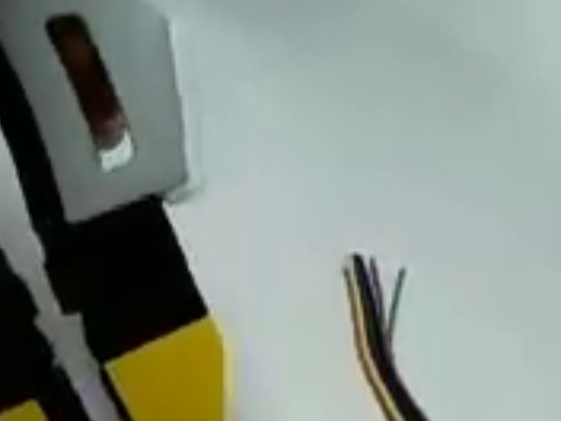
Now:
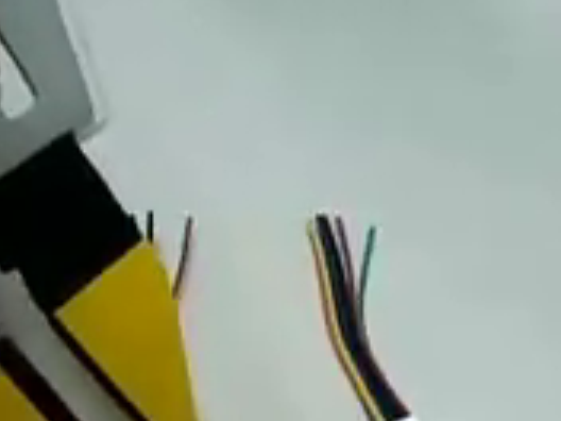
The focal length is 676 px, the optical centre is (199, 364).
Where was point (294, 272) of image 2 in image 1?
[329, 303]
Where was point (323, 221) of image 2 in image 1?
[358, 260]
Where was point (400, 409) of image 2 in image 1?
out of view
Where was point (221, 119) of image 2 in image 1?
[266, 169]
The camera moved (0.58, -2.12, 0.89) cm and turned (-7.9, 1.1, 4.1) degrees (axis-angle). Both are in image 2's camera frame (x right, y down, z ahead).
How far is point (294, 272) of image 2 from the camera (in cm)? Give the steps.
Match in image 1: (329, 303)
Lens distortion: small
Without the rotation = (329, 303) rotated by (7.9, -1.1, -4.1) degrees = (310, 199)
Parallax in y = 199 - 272 = -73 px
Pixels from centre = 199 - 364 = -165 px
Depth = (focal length * move down - pixels from centre * move ahead) / parallax = (676 * (-2.12) - (-165) * 0.89) / (-73) = (-1433.12 - (-146.85)) / (-73) = -1286.27 / (-73) = 17.6 cm
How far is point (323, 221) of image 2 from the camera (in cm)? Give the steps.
Match in image 1: (358, 260)
Lens distortion: small
Without the rotation = (358, 260) rotated by (7.9, -1.1, -4.1) degrees = (338, 151)
Parallax in y = 151 - 221 = -70 px
Pixels from centre = 151 - 364 = -213 px
Depth = (focal length * move down - pixels from centre * move ahead) / parallax = (676 * (-2.12) - (-213) * 0.89) / (-70) = (-1433.12 - (-189.57)) / (-70) = -1243.55 / (-70) = 17.8 cm
